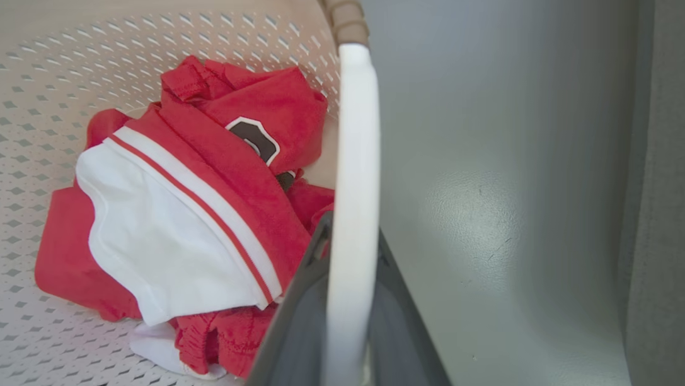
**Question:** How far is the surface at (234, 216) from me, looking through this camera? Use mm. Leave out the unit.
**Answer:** 174

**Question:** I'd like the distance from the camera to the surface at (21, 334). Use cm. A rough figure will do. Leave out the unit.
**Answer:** 20

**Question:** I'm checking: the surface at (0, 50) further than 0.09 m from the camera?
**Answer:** Yep.

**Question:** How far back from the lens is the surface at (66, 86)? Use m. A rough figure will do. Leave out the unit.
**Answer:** 0.22

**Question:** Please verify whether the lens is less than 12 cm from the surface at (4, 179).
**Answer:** Nope.

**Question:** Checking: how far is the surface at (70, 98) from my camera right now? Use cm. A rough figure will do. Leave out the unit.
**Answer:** 23

